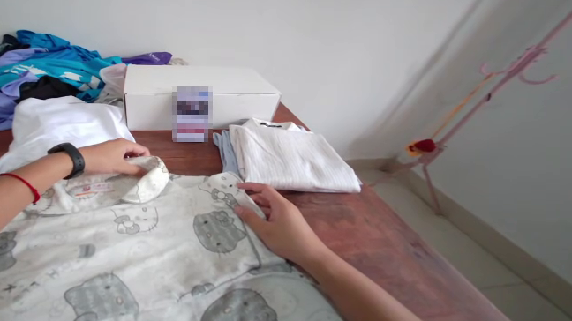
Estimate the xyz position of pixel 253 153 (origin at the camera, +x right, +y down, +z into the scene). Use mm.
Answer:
(-56, -16, 500)

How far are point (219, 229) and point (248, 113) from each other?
0.338m

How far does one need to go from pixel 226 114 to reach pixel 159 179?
0.254 m

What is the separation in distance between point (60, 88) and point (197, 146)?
374 millimetres

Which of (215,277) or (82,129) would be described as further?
(82,129)

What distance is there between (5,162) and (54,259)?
0.241m

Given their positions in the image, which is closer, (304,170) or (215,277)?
(215,277)

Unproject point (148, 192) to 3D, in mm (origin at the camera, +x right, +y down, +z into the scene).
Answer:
(-202, 70, 390)

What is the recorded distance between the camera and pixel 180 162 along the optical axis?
50.0cm

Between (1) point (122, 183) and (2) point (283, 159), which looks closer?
(1) point (122, 183)

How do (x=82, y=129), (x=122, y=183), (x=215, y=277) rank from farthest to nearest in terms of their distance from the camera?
(x=82, y=129), (x=122, y=183), (x=215, y=277)

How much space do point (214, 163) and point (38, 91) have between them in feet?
1.432

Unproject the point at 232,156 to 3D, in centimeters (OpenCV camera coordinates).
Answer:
(-9.8, -0.8, 51.4)

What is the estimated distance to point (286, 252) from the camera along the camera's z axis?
38.3 centimetres

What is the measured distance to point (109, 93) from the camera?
58.3 centimetres

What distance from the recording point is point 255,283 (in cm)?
37.1

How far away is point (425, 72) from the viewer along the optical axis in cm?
141.4

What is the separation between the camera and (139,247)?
0.331 meters

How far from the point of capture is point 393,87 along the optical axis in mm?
1431

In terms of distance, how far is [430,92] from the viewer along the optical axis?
152.7 cm

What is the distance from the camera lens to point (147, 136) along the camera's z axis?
51.7 centimetres

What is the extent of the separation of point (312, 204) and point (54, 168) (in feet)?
1.328

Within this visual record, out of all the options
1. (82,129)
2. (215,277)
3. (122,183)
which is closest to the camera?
(215,277)
